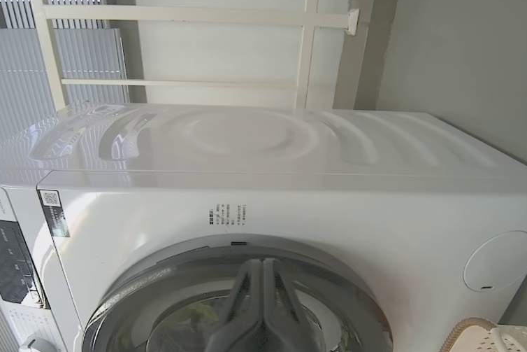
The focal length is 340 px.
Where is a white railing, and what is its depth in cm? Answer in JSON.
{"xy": [309, 19], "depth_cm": 95.8}
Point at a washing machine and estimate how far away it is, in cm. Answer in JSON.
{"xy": [120, 208], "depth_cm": 40.2}
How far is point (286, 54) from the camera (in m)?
1.03
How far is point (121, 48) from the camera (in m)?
1.00
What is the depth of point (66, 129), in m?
0.55
